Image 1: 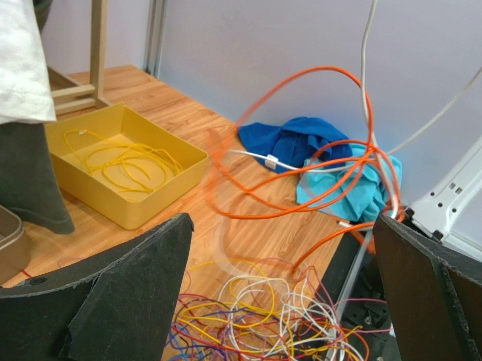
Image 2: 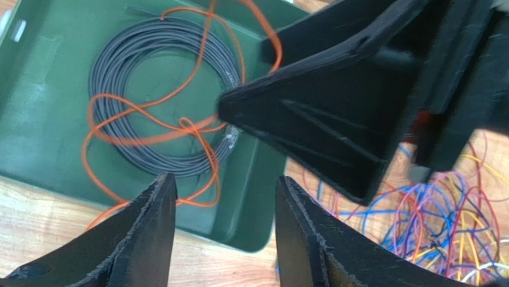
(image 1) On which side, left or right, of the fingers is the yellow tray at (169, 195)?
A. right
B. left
B.
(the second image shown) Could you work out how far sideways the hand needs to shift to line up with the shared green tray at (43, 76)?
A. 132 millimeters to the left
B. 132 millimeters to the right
A.
